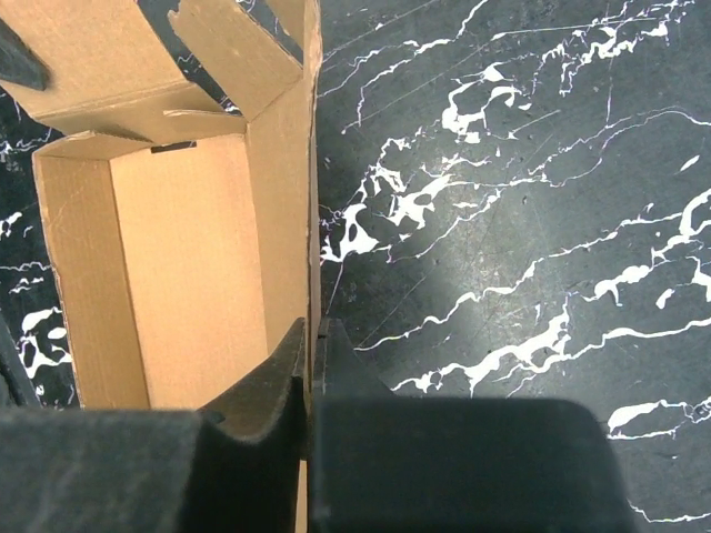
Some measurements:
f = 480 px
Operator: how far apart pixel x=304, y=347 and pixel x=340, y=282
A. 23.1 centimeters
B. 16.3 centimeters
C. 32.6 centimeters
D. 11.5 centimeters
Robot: B
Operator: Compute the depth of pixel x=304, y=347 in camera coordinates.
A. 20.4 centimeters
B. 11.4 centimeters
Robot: B
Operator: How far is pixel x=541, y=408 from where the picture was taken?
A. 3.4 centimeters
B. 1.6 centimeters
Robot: A
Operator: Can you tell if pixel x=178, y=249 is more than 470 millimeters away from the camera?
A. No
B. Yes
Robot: A
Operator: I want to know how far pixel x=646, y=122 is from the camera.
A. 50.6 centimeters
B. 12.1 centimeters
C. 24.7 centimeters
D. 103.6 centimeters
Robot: C
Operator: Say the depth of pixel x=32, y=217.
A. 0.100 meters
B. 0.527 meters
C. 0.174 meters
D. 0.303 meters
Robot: D
